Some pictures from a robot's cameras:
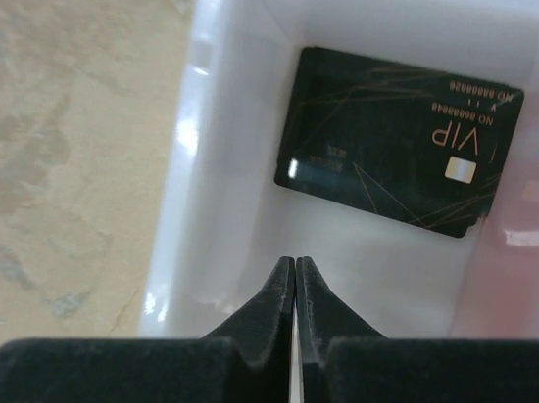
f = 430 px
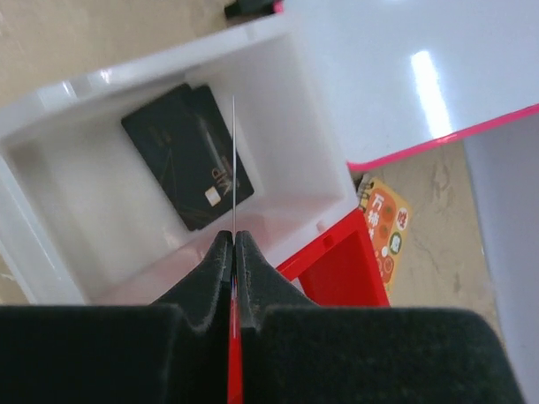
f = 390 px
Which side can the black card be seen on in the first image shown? right
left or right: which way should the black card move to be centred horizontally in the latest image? right
